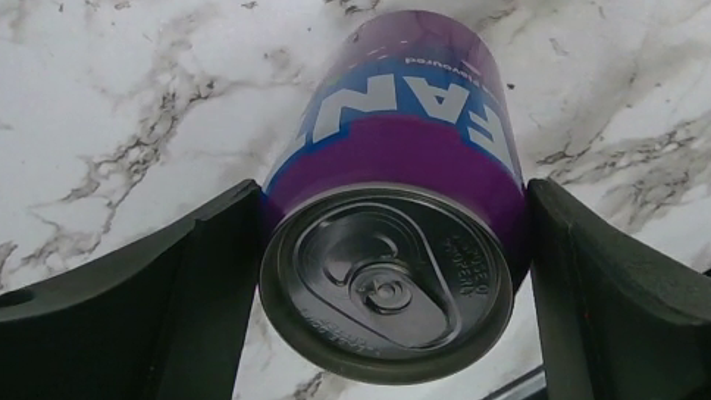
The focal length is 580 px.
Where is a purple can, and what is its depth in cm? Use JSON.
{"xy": [397, 118], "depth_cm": 13.2}
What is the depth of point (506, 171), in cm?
13.5
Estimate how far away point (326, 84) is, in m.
0.17
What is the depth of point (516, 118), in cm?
25.7
